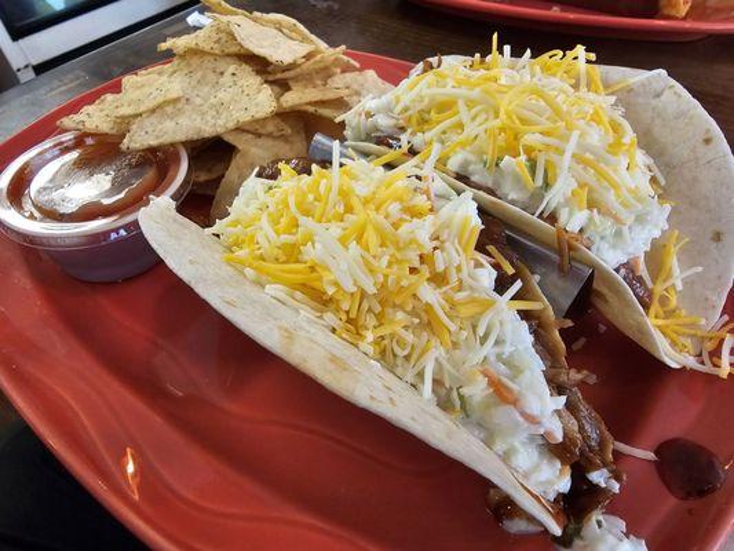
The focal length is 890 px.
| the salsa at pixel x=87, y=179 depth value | 324 mm |
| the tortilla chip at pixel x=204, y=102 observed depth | 343 mm |
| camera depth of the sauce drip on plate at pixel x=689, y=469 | 250 mm |
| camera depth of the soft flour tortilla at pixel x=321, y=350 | 232 mm |
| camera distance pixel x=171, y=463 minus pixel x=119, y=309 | -56 mm |
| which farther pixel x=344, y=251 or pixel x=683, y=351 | pixel x=683, y=351 |
